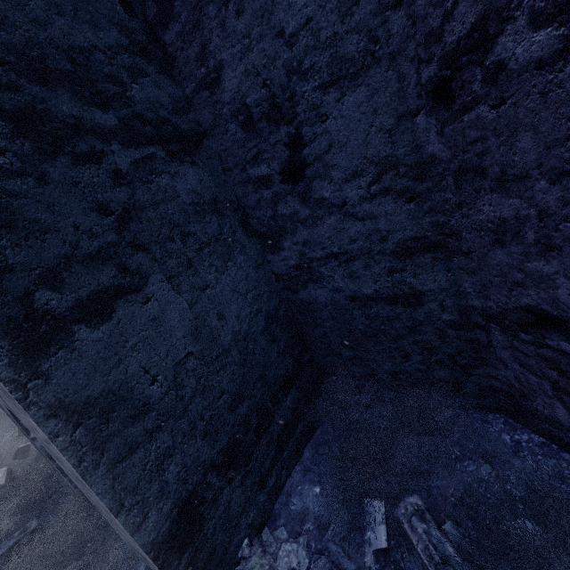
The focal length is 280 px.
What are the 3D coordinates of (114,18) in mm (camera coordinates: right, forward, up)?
(-1509, 2521, 2360)

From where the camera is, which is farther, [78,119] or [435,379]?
[435,379]

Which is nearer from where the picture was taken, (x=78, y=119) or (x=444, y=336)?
(x=78, y=119)

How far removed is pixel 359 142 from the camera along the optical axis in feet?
7.61

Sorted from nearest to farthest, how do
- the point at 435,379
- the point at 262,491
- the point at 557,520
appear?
the point at 557,520 < the point at 262,491 < the point at 435,379

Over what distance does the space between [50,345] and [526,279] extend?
121 inches

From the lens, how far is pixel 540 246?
1.68m

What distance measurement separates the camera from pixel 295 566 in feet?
7.54

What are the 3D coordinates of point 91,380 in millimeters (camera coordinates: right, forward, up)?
(-1291, 1899, -638)

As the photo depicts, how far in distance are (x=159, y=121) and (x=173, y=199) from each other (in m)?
0.77

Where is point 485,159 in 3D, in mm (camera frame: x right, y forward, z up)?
(1219, 1730, 760)

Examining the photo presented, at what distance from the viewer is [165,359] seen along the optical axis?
229 centimetres

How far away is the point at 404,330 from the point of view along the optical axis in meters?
2.90

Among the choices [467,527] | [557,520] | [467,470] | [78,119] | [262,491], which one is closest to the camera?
[557,520]

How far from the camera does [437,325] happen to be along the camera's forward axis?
106 inches

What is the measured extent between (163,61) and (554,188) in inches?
134

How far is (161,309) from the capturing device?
2348 mm

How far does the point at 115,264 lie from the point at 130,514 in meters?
1.73

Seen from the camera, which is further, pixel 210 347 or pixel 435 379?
pixel 435 379

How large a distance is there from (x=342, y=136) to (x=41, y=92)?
222cm

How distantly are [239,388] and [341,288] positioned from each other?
1.47 m

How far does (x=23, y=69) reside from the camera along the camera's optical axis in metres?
1.94

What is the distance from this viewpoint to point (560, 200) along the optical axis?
1487 mm
